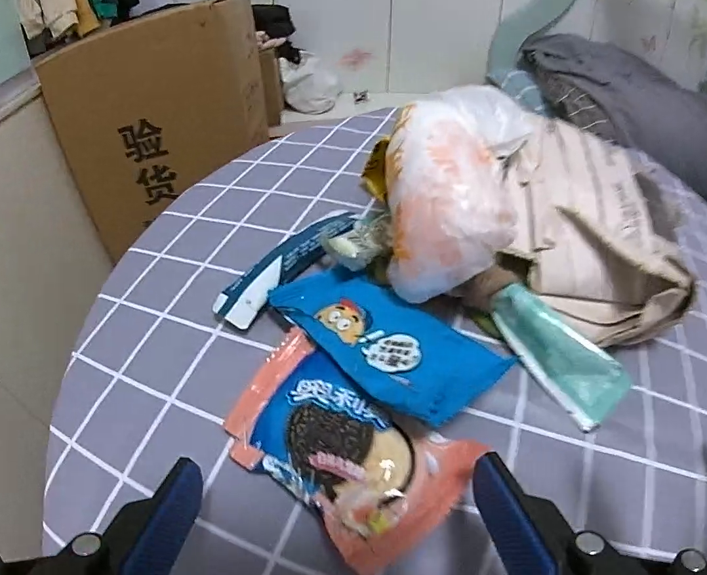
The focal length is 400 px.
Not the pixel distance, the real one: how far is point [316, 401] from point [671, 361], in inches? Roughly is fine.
7 in
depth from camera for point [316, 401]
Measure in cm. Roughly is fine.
13 cm
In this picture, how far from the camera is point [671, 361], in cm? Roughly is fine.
16 cm
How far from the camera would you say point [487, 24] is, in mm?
1221 mm
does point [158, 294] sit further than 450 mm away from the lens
no
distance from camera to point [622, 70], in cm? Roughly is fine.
100 cm
